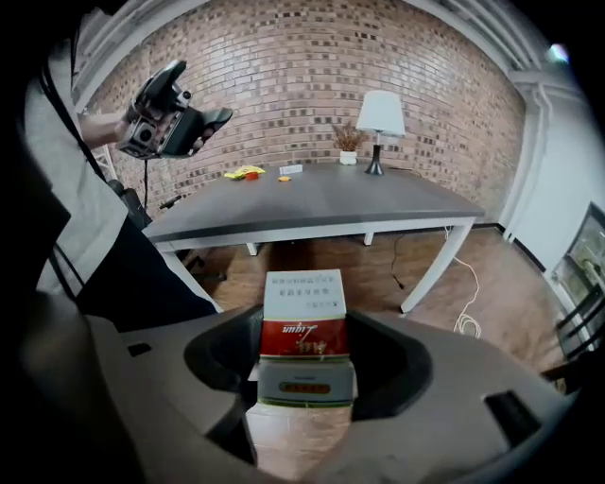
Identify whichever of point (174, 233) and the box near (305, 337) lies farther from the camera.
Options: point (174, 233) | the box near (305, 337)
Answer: point (174, 233)
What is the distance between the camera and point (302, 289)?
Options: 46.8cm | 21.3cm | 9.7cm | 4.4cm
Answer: 9.7cm
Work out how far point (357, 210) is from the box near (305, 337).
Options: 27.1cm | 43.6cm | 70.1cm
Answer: 27.1cm
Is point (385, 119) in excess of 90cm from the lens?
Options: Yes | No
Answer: No
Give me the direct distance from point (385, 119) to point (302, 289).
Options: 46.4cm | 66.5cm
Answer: 66.5cm
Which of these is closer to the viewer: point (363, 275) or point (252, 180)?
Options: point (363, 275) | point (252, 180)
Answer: point (252, 180)
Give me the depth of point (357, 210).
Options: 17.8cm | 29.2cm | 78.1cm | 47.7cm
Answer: 29.2cm
